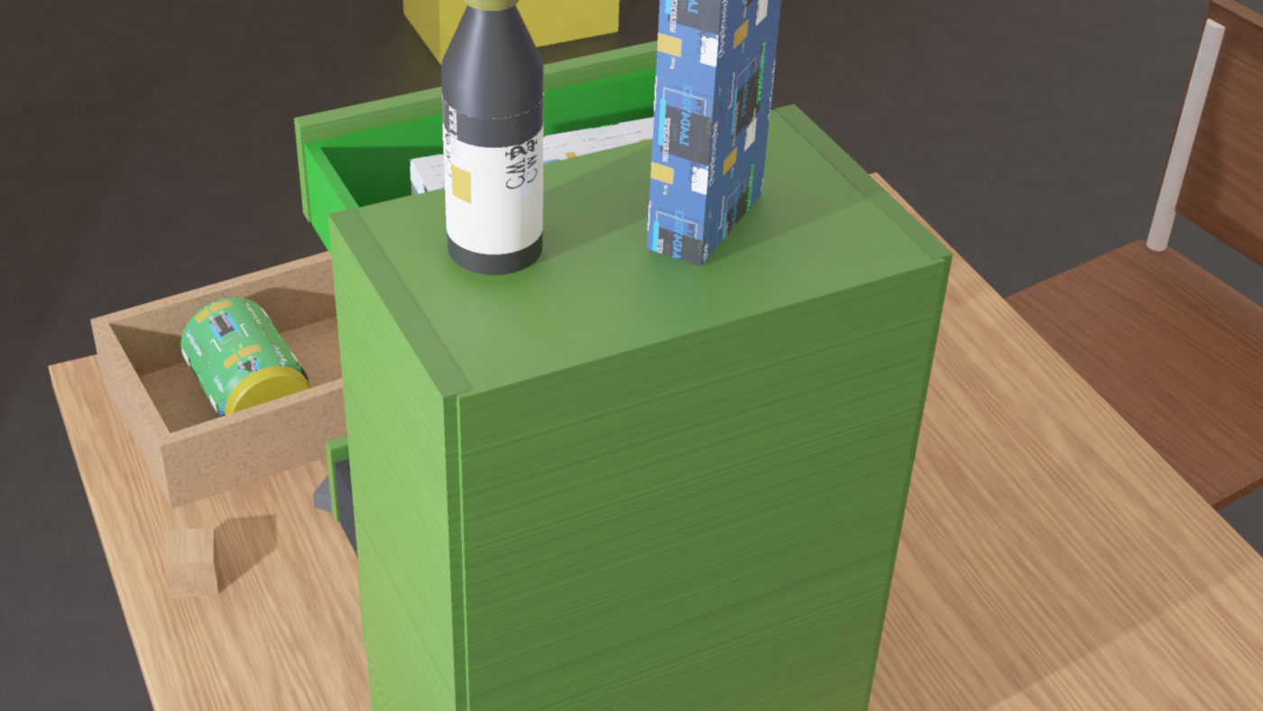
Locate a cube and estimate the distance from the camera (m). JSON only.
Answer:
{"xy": [191, 562], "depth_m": 1.452}

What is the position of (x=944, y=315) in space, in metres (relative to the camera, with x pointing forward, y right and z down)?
(1.817, 0.324, -0.042)

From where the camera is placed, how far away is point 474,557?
100.3 centimetres

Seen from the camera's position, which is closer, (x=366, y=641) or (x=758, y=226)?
(x=758, y=226)

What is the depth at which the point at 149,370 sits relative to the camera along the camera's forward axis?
1.692 meters

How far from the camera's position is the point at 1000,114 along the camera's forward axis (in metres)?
3.706

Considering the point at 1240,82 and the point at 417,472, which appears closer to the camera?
the point at 417,472

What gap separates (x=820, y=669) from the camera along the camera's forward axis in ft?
4.057

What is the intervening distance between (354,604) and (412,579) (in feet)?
1.300

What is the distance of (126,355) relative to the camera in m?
1.669

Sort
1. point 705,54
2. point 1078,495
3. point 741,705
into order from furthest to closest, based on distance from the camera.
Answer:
point 1078,495, point 741,705, point 705,54

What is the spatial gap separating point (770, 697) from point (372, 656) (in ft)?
0.958

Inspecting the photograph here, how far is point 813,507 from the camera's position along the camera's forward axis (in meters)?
1.121

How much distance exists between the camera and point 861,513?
114.9 centimetres

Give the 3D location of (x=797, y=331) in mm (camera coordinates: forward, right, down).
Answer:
(1015, 96, -14)

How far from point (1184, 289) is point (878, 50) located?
1.568m

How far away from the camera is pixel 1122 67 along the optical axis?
3.881 metres

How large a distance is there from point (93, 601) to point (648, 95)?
1.603 metres
